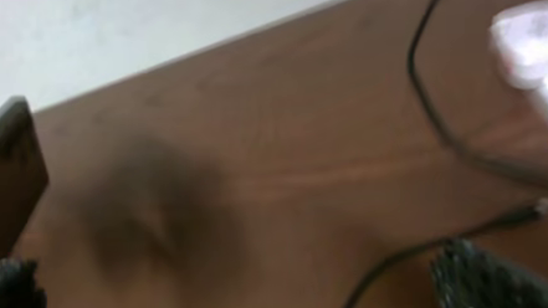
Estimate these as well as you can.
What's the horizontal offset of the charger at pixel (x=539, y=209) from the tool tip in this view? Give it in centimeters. Roughly 21.0 cm right for the charger at pixel (x=539, y=209).
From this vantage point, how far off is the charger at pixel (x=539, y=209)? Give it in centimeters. It's about 26.5 cm away.
